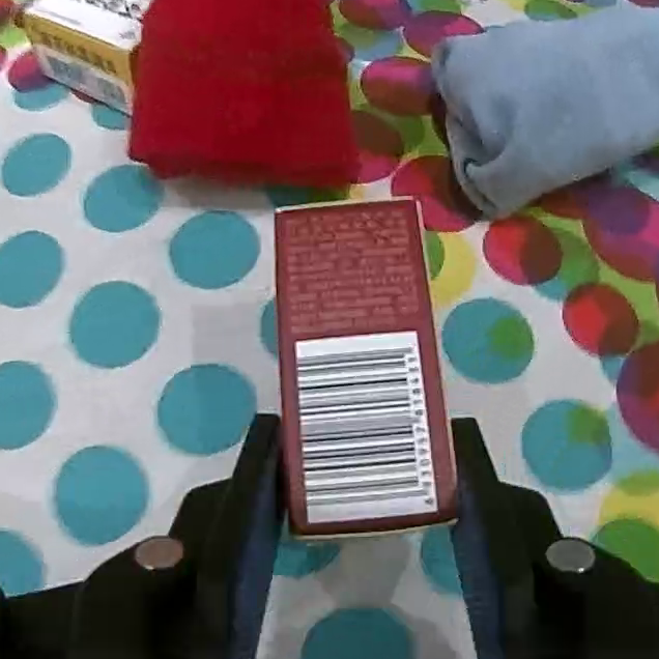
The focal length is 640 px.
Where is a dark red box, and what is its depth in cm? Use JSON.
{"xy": [359, 336], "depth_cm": 11.3}
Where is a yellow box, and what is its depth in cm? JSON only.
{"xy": [94, 15], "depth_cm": 17.5}
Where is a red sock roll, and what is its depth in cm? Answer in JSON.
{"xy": [250, 35], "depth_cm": 14.1}
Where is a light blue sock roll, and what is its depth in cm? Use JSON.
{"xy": [571, 108], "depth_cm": 16.1}
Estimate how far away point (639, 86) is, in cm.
16.5
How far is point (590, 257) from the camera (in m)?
0.18
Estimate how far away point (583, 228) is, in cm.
18.6
